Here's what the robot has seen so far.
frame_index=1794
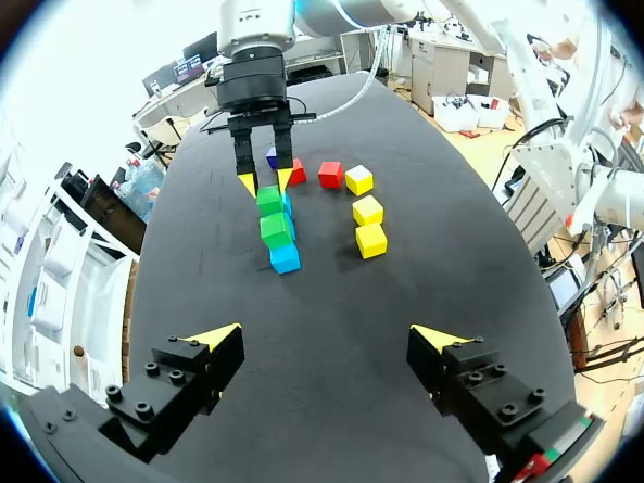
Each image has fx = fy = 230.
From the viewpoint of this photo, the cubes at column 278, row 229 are 0.262 m away.
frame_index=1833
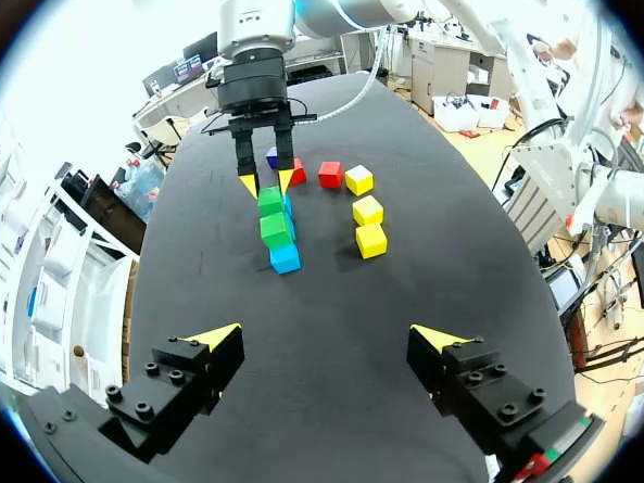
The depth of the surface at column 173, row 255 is 0.352 m.
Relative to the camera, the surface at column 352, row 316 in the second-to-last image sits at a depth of 0.252 m.
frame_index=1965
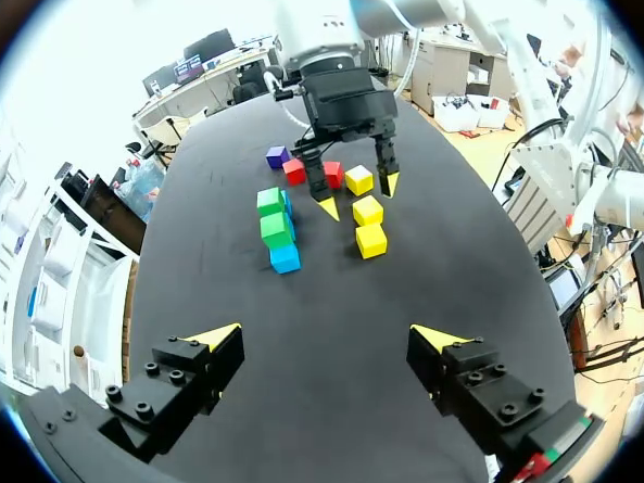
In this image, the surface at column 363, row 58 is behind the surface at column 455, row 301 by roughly 1.942 m.
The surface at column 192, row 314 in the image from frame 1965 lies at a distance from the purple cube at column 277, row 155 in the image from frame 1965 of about 0.301 m.
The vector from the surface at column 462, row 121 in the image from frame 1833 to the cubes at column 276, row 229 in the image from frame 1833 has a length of 2.038 m.
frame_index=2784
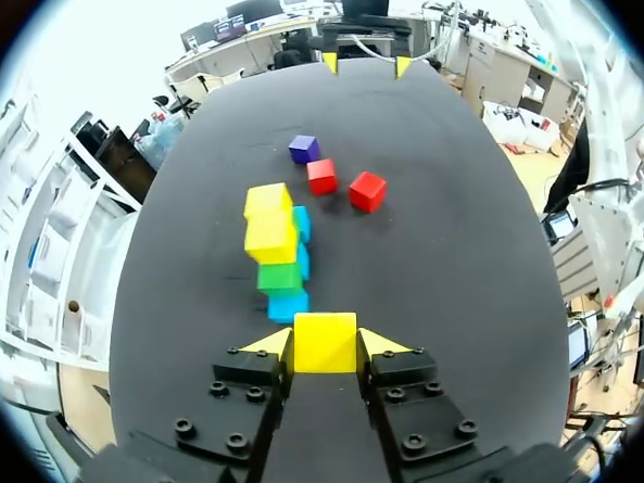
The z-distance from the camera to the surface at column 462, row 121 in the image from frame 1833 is 1.490 m.
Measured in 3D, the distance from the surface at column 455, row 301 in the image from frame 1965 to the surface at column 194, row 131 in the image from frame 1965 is 0.860 m.
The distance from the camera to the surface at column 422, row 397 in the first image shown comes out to 0.186 m.
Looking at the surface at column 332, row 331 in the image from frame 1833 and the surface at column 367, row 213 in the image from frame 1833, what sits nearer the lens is the surface at column 332, row 331 in the image from frame 1833.
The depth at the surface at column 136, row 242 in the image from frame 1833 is 1.409 m.
